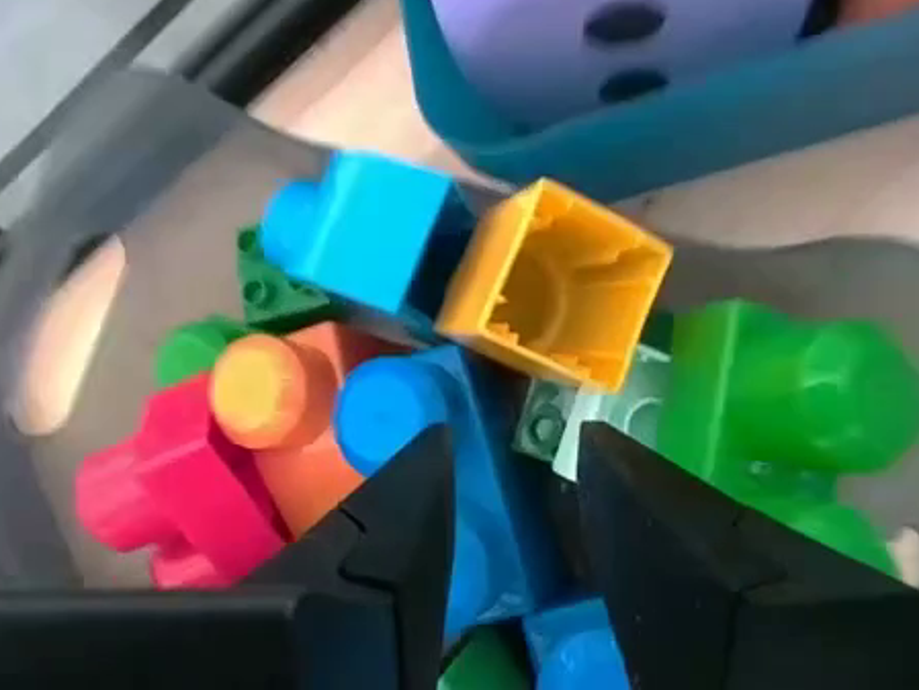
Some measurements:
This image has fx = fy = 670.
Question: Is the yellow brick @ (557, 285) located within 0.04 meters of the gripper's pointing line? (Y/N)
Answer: Y

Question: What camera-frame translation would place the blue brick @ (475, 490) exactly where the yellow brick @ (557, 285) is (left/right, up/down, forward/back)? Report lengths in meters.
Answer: right by 0.018 meters, up by 0.042 meters and forward by 0.012 meters

